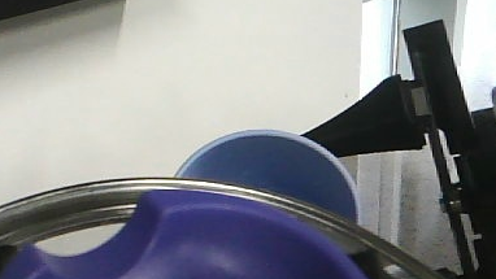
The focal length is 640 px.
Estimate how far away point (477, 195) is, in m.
0.26
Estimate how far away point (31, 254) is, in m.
0.10
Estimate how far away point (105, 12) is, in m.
0.53
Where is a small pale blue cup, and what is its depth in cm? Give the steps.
Position in the image: (282, 164)
Endpoints: (203, 147), (354, 185)
Apparent size = √((354 - 203)² + (185 - 147)²) = 156 px
True size ≈ 7.3 cm
Distance from the camera = focal length × true size / apparent size = 640 × 7.3 / 156 = 29.9 cm
